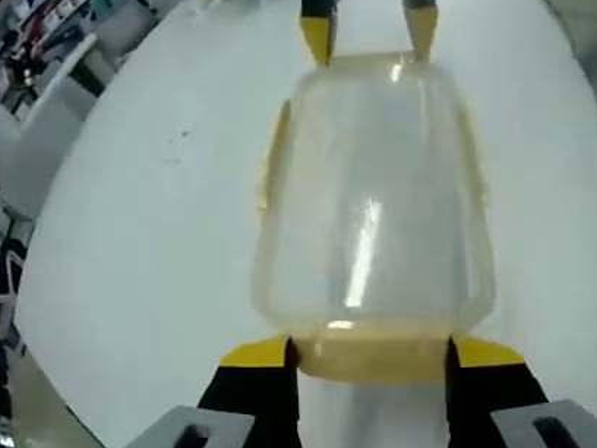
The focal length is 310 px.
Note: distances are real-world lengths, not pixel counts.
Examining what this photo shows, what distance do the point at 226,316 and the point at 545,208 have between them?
325 millimetres

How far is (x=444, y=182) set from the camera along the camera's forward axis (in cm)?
19.8

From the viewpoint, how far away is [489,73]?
0.296 meters

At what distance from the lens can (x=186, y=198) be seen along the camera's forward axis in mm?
395

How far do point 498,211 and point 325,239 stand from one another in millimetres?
160

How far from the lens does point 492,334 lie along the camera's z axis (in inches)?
7.90

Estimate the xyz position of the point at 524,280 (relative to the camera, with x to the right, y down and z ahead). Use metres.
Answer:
(0.182, 0.053, 0.204)

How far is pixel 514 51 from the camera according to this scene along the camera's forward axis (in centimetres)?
29.4

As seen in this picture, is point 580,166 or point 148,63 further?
point 148,63

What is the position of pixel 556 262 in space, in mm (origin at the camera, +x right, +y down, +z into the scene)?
(214, 40, 195)

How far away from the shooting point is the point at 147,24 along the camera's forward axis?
6.908 ft

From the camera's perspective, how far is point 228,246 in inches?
13.14

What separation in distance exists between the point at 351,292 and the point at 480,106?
25.4 centimetres

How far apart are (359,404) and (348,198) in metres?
0.168

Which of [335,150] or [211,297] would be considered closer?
[335,150]

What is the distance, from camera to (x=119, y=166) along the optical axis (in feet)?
1.705

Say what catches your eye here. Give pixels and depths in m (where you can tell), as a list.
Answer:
- clear plastic food container [372, 214]
- near-end yellow latch [372, 356]: 0.110 m
- round white tabletop [141, 236]: 0.405 m

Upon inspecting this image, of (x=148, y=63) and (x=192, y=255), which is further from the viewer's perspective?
(x=148, y=63)
